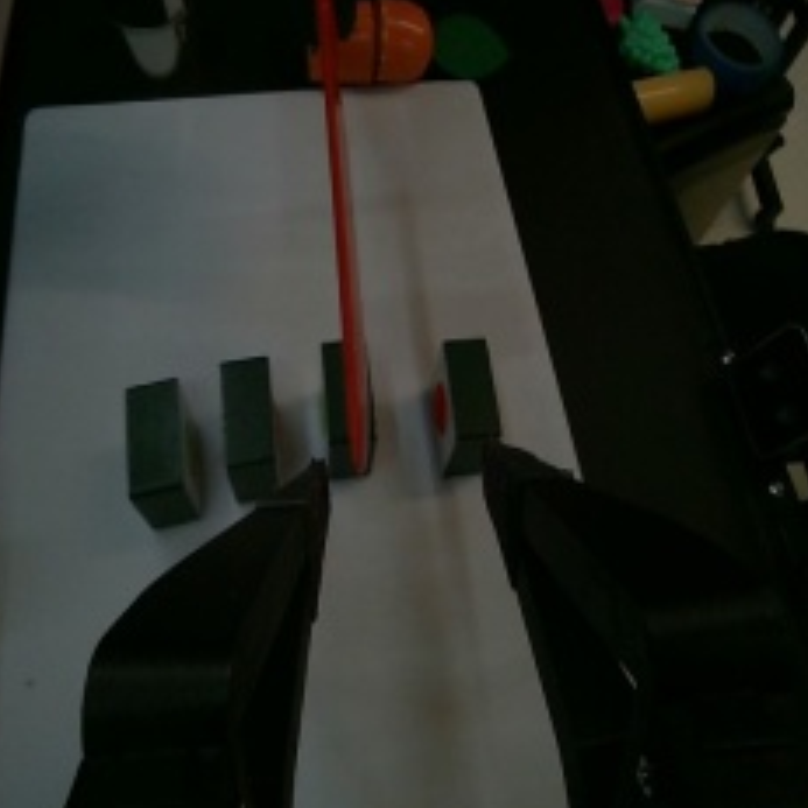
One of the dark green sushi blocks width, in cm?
1.7 cm
